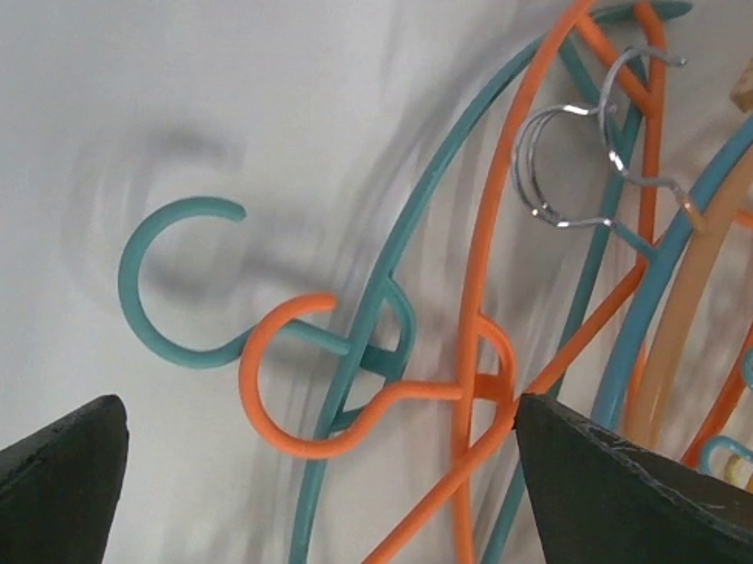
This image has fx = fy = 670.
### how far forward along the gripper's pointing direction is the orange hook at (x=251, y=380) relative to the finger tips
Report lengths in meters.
0.053 meters.

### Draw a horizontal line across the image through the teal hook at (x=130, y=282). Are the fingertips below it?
Yes.

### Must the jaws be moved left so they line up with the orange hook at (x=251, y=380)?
Yes.

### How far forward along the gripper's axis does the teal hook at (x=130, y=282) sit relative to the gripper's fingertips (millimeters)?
74 millimeters.

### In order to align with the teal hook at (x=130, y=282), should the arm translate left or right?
Left.

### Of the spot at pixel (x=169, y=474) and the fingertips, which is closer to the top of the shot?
The fingertips.

